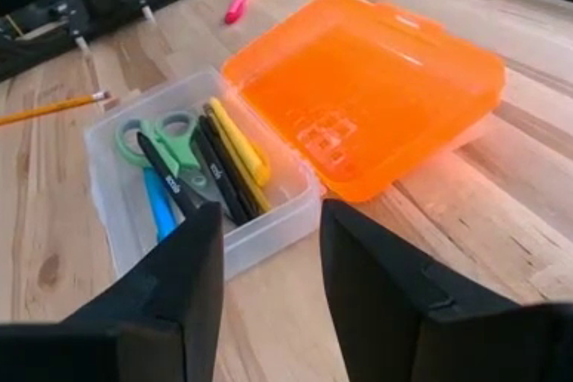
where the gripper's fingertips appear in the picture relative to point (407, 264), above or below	Above
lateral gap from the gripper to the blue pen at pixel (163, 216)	Left: 5.3 cm
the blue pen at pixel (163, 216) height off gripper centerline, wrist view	Down: 11.5 cm
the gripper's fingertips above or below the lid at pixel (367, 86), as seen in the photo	Below
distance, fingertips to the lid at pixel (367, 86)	30.0 cm
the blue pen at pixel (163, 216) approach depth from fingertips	19.6 cm
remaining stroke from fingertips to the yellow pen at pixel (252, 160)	22.5 cm
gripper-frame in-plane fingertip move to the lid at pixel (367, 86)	Right: 10.4 cm; down: 4.3 cm
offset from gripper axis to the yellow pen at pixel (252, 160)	Right: 1.0 cm; down: 8.5 cm
